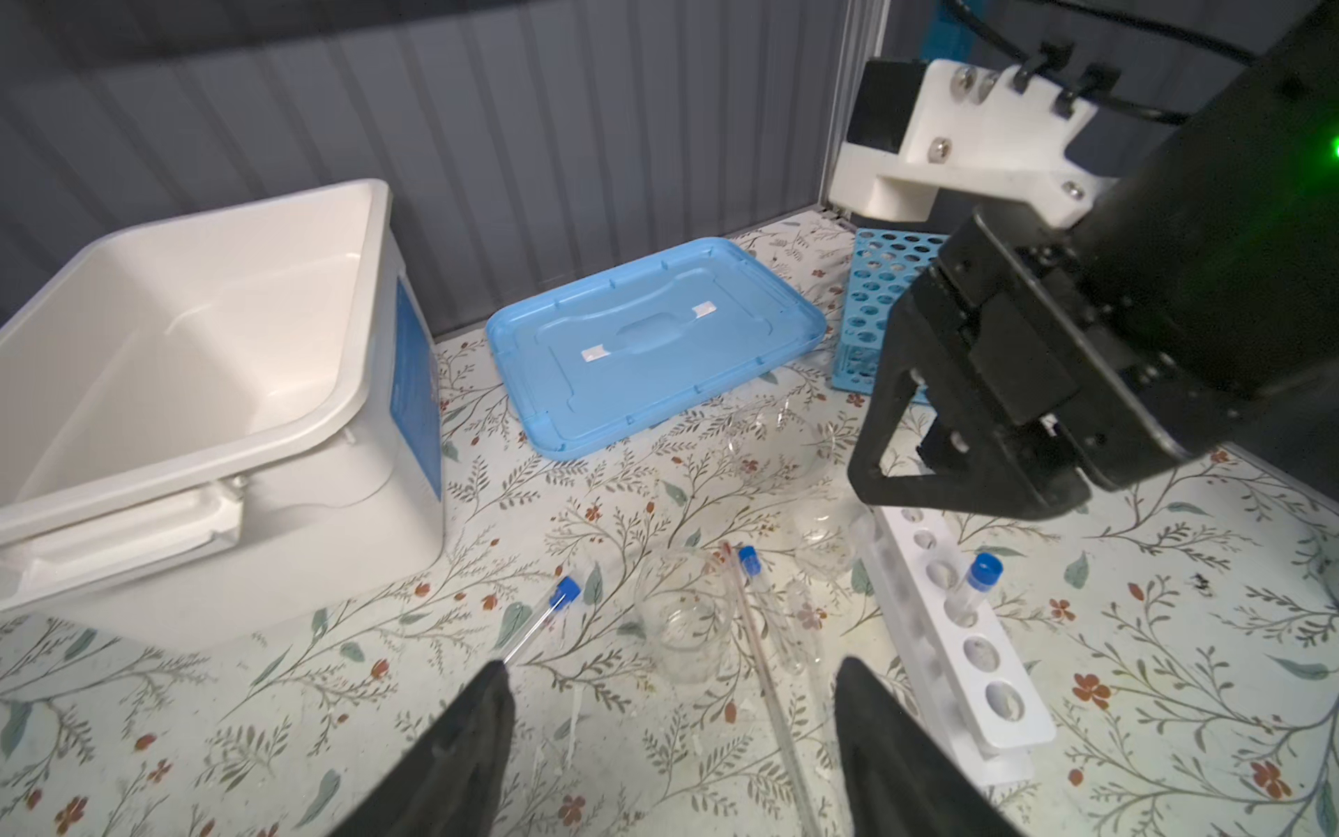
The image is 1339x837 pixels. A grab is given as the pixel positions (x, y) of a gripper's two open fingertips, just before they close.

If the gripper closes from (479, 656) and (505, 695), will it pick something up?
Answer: No

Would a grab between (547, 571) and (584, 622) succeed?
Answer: Yes

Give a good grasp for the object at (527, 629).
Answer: [[546, 578], [573, 625]]

